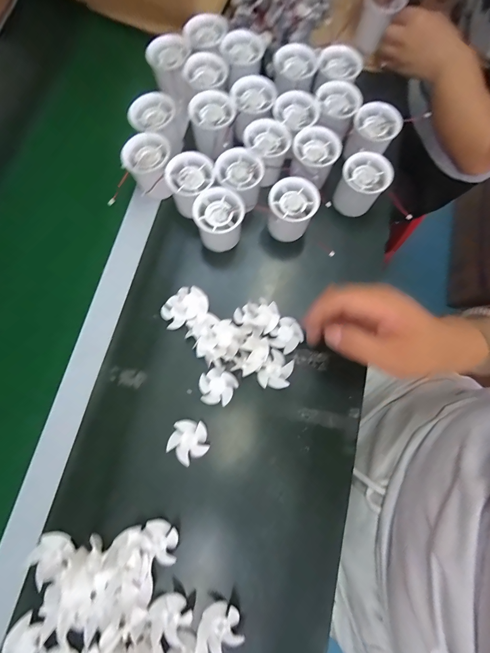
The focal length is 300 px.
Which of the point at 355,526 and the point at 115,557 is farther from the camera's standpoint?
the point at 355,526

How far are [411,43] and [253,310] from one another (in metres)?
0.424

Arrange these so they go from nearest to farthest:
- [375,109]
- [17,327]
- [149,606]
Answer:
[149,606], [375,109], [17,327]

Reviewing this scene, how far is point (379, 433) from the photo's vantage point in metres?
0.410

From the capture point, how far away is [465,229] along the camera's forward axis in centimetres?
97.2

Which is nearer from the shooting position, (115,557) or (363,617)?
(115,557)

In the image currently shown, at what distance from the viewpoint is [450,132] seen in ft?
1.417

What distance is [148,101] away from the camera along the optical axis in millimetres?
366

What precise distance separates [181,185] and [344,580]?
51.3 centimetres

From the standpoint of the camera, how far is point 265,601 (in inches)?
11.58

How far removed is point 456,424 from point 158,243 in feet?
1.342

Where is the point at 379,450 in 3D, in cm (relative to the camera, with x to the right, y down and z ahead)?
(17.9, 16.5, 39.3)

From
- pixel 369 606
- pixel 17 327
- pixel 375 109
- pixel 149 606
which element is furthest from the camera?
pixel 17 327

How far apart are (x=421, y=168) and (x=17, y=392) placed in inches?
34.08

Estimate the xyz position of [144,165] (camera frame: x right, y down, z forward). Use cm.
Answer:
(-12.0, -19.2, 35.2)

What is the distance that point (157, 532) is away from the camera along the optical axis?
29.3 cm

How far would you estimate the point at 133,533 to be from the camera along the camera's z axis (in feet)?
0.953

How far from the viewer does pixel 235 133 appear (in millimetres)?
405

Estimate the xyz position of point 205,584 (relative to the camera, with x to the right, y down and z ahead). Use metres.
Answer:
(-0.041, 0.266, 0.303)

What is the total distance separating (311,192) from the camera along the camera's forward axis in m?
0.346

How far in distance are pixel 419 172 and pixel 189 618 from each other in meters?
0.788

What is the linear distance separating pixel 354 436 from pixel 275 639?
0.679 feet
